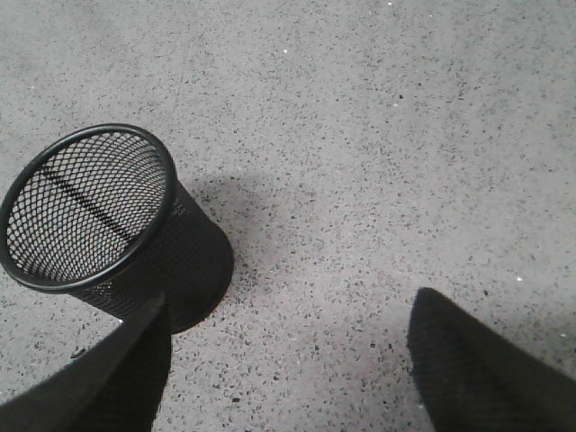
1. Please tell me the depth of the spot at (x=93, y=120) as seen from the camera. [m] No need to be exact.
0.38 m
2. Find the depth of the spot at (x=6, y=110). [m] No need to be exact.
0.41 m
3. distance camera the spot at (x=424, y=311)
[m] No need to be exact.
0.10 m
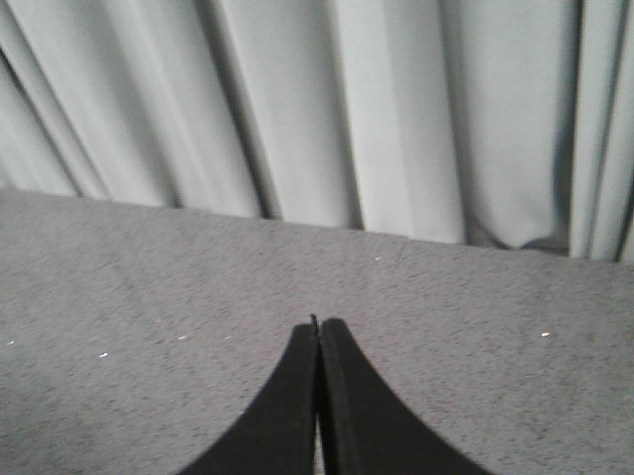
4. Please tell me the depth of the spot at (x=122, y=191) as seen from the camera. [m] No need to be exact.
0.77 m
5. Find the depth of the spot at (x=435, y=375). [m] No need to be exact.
0.46 m
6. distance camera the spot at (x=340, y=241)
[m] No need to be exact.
0.64 m
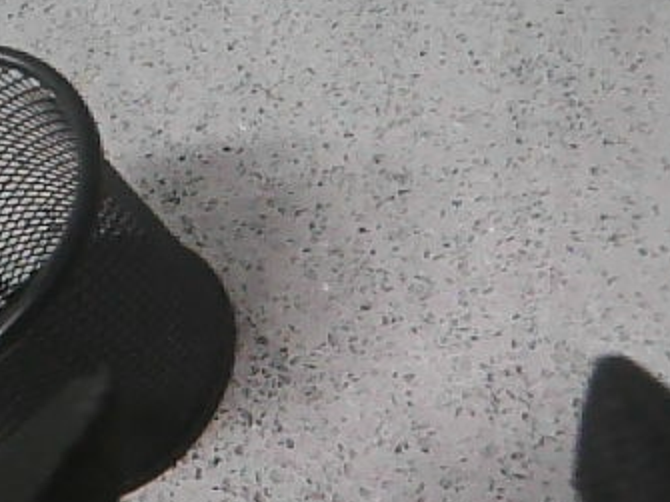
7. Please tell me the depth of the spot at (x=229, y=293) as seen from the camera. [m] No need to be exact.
0.30 m
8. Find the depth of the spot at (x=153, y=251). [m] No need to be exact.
0.25 m
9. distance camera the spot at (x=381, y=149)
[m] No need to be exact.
0.31 m
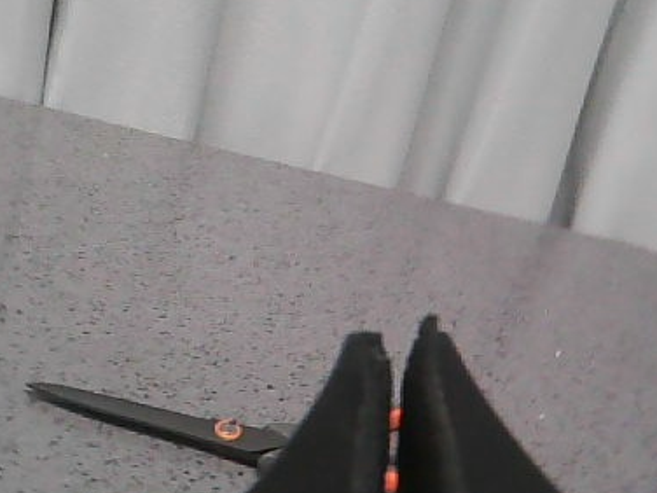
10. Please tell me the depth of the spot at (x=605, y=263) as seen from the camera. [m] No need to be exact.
0.65 m
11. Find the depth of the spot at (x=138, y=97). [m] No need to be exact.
0.61 m
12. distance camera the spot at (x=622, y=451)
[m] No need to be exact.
0.44 m
